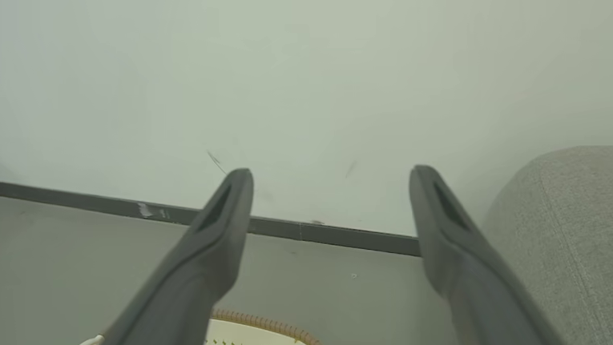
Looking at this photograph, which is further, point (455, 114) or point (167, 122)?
point (167, 122)

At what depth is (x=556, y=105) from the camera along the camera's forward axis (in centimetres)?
50.6

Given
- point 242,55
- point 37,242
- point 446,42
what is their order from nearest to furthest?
point 446,42 → point 242,55 → point 37,242

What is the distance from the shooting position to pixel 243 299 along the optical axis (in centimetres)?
67.8

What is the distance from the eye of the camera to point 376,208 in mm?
691

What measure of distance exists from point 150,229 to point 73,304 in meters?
0.201

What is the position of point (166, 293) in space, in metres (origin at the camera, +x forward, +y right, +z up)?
(0.072, -0.025, -0.022)

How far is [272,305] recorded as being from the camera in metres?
0.667

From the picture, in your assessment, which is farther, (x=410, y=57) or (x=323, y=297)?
(x=323, y=297)

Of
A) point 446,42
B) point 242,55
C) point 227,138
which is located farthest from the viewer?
point 227,138

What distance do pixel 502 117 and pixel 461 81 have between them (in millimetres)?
78

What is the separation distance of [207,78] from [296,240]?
0.352m

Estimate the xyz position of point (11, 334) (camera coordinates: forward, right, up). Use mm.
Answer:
(647, -483, -266)

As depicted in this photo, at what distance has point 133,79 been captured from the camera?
0.669 metres

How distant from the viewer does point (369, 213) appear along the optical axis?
0.700 m

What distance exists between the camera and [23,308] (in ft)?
2.261

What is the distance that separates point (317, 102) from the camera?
1.965ft

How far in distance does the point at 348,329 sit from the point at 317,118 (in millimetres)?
332

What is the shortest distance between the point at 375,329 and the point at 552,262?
0.363 metres

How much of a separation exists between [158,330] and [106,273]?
0.786m

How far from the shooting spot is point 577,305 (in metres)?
0.273

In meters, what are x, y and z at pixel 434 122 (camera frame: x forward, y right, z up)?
(0.568, 0.185, 0.072)

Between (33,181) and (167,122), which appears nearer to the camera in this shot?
(167,122)
